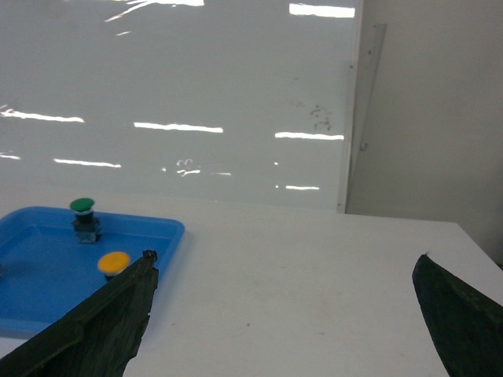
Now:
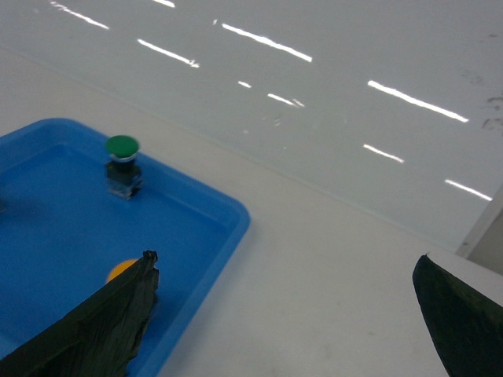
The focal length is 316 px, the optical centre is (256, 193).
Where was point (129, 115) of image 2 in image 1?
[76, 197]
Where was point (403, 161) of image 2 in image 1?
[279, 165]
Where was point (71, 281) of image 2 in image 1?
[69, 297]
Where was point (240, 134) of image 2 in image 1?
[165, 184]
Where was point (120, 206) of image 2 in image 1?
[90, 249]
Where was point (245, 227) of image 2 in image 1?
[182, 232]
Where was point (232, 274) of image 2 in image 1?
[181, 264]
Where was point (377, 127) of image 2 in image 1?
[254, 149]
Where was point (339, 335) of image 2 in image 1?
[262, 276]
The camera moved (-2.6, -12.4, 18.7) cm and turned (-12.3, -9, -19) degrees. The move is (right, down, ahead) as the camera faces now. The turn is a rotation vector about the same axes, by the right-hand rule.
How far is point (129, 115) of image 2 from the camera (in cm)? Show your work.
Match in image 1: (76, 197)
Lens distortion: small
Corrected for the turn = (76, 197) rotated by (12.3, 9, 19) degrees = (150, 82)
Parallax in y = 82 - 115 = -33 px
Pixels from centre = 82 - 193 = -111 px
Depth = (focal length · move down - pixels from centre · move ahead) / parallax = (316 · (-12.4) - (-111) · 18.7) / (-33) = (-3918.4 - (-2075.7)) / (-33) = -1842.7 / (-33) = 55.8 cm
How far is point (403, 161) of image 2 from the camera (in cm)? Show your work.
Match in image 1: (279, 165)
Lens distortion: small
Corrected for the turn = (279, 165) rotated by (12.3, 9, 19) degrees = (351, 112)
Parallax in x = 351 - 403 = -52 px
Pixels from centre = 351 - 256 = 95 px
Depth = (focal length · move right - pixels from centre · move ahead) / parallax = (316 · (-2.6) - 95 · 18.7) / (-52) = (-821.6 - 1776.5) / (-52) = -2598.1 / (-52) = 50.0 cm
